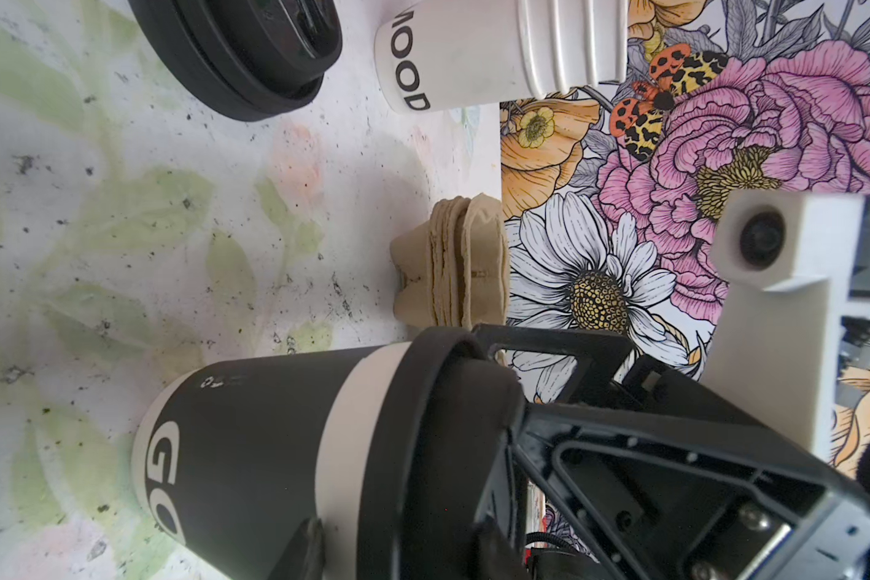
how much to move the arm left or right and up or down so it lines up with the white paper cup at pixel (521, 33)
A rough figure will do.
Right by 7 cm / up by 11 cm

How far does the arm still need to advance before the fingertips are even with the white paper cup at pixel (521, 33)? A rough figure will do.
23 cm

